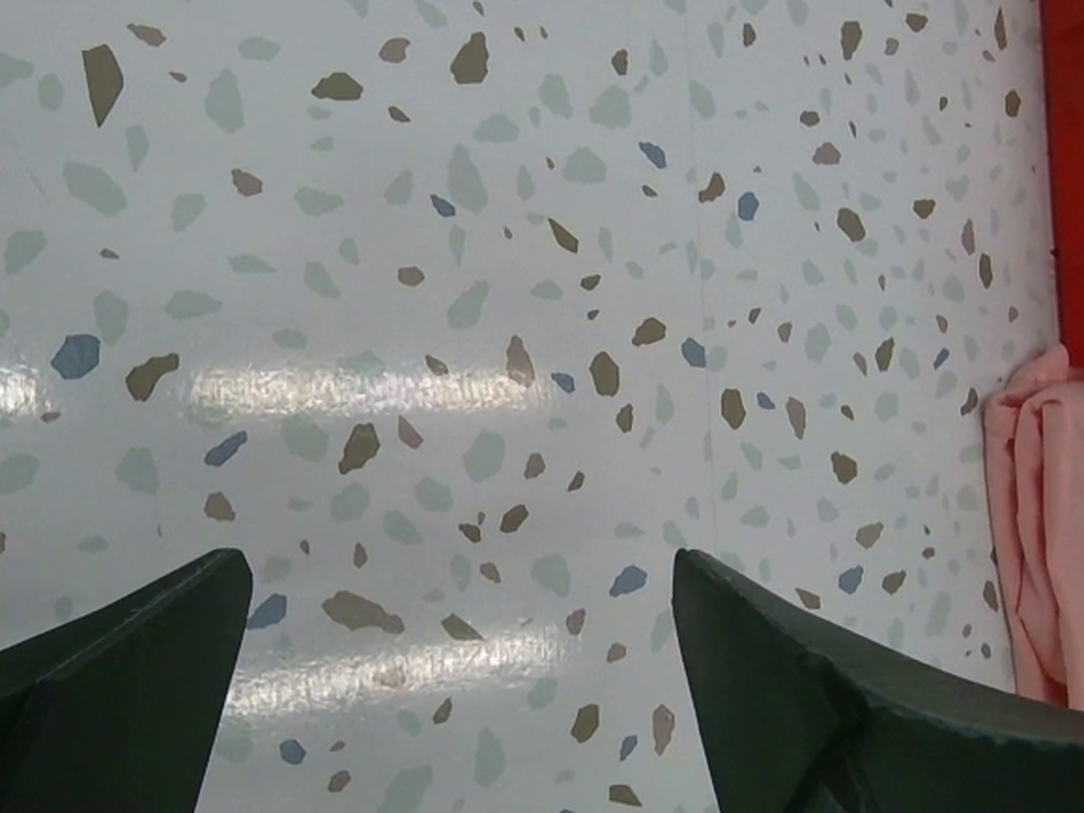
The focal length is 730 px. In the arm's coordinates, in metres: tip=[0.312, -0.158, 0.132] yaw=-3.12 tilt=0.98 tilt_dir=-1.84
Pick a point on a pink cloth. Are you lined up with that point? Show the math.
Pink cloth: at (1036, 415)
Where the gripper would land if it went straight down: (337, 538)
Error right in the image ≈ 0.375 m
Error up in the image ≈ 0.060 m
Image right, in the arm's axes = (cos(yaw), sin(yaw)) = (cos(-3.12), sin(-3.12)) = (-1.000, -0.022)
Image up, in the arm's axes = (-sin(yaw), cos(yaw)) = (0.022, -1.000)
Move = error right × image right + error up × image up = 0.375 × (-1.000, -0.022) + 0.060 × (0.022, -1.000) = (-0.374, -0.068) m
Target = tip + move = (0.312, -0.158) + (-0.374, -0.068) = (-0.062, -0.226) m
Length of the move = √((-0.374)² + (-0.068)²) = 0.380 m
Lined up (within 0.02 m)? 0.380 ≥ 0.02, so no
